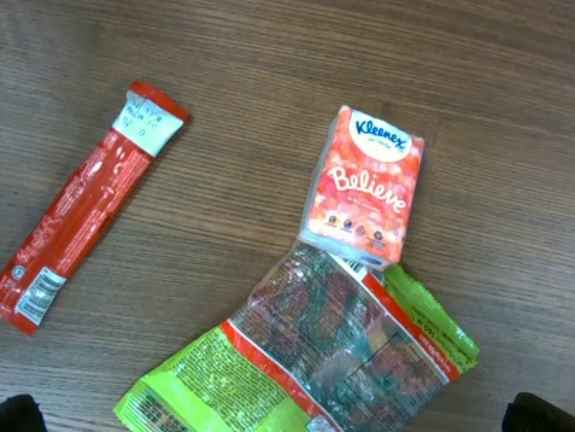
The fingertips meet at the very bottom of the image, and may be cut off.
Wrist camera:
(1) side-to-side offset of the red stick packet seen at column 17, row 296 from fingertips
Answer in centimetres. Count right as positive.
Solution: -14.2
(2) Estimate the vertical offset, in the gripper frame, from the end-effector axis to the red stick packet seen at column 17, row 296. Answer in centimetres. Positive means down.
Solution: 5.8
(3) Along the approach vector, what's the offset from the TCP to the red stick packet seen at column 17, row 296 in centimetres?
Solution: 14.5
